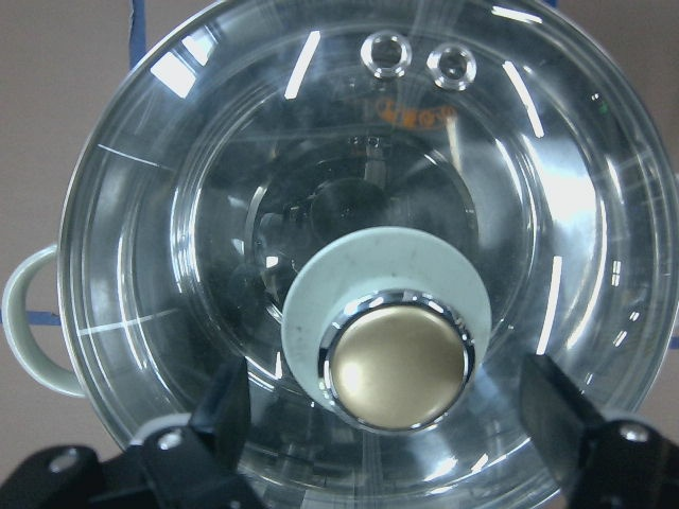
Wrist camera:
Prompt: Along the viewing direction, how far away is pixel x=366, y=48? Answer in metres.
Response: 0.201 m.

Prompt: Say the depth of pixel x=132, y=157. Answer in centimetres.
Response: 18.7 cm.

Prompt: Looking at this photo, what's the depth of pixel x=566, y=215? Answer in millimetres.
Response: 223 mm.

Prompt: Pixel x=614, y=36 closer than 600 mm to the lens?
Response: Yes.

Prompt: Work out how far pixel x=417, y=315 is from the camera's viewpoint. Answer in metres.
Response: 0.138 m.

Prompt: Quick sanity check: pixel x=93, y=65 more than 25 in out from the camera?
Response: No.

